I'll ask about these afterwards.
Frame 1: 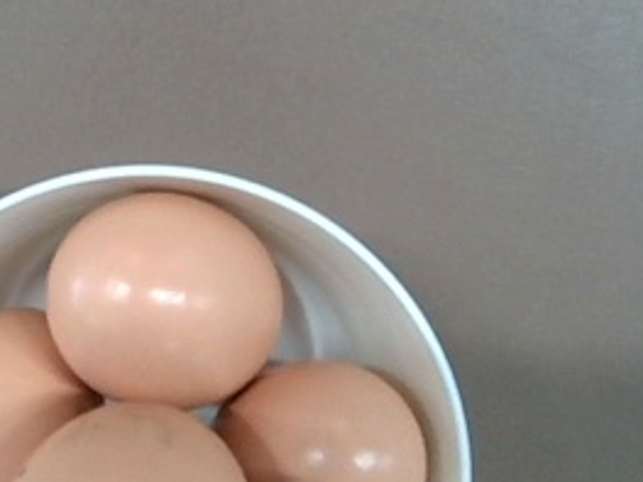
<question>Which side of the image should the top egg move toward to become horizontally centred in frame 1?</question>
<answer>right</answer>
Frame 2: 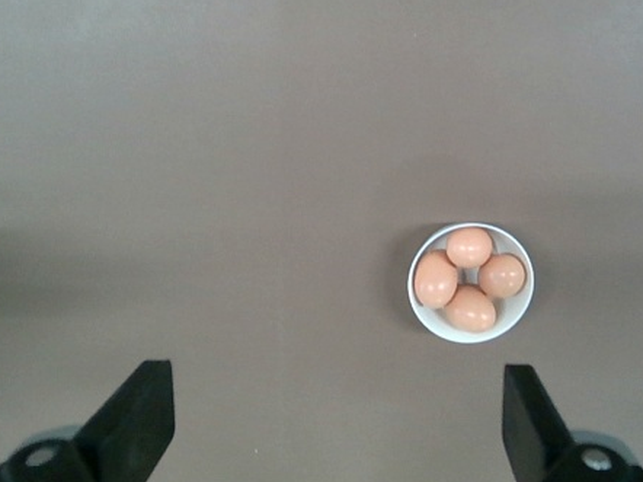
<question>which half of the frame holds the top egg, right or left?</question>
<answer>right</answer>
